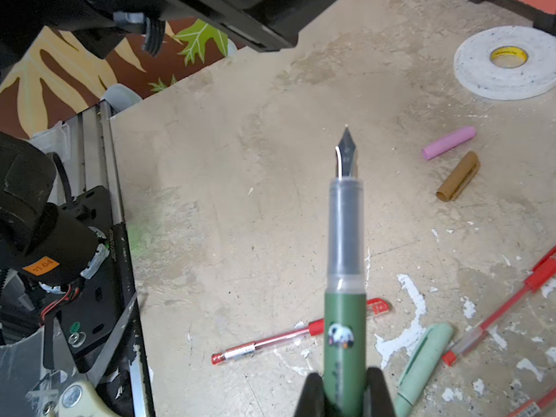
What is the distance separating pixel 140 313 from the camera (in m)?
0.334

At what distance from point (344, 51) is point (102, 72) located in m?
0.376

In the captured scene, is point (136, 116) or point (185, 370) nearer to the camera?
point (185, 370)

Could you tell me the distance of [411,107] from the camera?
35.9 cm

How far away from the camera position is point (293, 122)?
0.410 meters

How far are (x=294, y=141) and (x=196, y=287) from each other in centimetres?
18.5

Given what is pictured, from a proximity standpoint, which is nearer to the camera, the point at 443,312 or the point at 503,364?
the point at 503,364

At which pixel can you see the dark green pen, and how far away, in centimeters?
[344,321], 8.4 centimeters

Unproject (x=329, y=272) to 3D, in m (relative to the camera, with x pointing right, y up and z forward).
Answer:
(0.015, -0.016, 0.088)

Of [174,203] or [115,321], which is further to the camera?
[174,203]

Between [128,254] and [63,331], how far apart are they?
83 mm

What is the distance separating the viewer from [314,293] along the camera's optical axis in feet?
0.917

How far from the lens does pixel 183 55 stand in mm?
570

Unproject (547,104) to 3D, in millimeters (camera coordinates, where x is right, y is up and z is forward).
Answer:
(283, 103, 297)

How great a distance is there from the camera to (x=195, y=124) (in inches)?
18.66

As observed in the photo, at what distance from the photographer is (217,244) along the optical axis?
34.7 cm

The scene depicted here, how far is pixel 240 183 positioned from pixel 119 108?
32.9 centimetres

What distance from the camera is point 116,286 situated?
13.88 inches
